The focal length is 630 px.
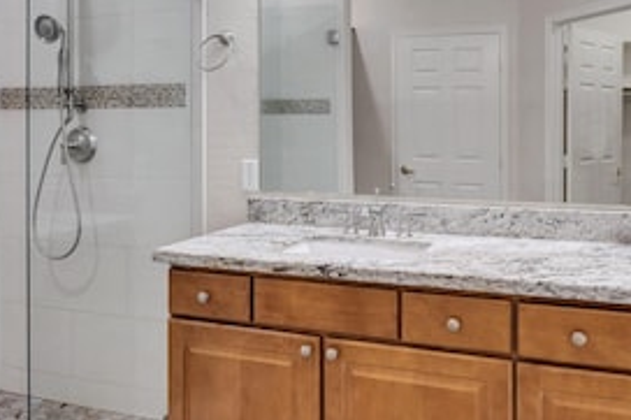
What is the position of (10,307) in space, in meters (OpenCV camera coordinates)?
(-1.38, 0.43, 3.10)

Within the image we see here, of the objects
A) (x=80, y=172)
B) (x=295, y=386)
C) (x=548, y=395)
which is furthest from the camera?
(x=80, y=172)

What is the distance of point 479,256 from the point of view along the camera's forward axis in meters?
1.79

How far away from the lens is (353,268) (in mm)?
1705

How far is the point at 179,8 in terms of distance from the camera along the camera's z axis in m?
2.53

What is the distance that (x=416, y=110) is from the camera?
7.22 ft

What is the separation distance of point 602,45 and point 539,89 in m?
0.24

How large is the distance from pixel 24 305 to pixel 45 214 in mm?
679

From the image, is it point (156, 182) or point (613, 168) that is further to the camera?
point (156, 182)

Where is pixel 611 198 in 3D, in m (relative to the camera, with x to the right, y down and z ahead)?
(0.95, -0.04, 1.94)

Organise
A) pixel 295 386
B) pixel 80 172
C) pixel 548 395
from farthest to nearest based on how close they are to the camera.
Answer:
pixel 80 172 → pixel 295 386 → pixel 548 395

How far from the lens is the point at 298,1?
234 centimetres

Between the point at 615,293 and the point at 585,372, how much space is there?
208 mm

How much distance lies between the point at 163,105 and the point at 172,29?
1.01 feet

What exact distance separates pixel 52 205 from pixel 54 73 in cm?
52

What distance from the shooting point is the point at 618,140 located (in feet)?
6.30

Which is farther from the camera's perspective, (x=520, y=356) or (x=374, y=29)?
(x=374, y=29)

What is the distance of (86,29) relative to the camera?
2476 mm

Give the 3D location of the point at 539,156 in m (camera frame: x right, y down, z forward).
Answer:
(0.75, -0.18, 2.03)

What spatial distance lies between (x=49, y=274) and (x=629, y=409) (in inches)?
83.7

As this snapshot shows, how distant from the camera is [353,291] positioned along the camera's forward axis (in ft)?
5.68

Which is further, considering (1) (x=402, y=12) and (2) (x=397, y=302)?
(1) (x=402, y=12)

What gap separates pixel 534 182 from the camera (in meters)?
2.04
